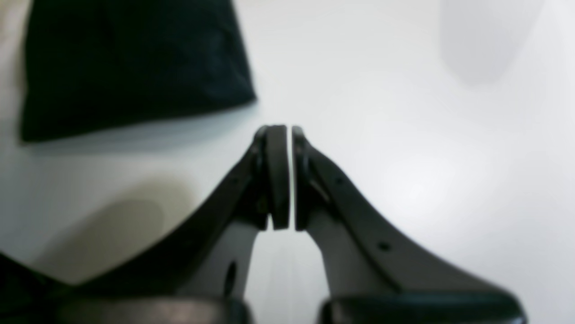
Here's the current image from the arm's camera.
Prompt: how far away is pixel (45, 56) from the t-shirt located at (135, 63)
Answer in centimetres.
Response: 7.0 cm.

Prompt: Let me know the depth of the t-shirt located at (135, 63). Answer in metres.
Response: 0.192 m.

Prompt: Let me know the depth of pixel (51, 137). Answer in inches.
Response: 6.8 in.

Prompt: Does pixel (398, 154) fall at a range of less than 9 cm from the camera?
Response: No.

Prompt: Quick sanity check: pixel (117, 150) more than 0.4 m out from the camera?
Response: No.

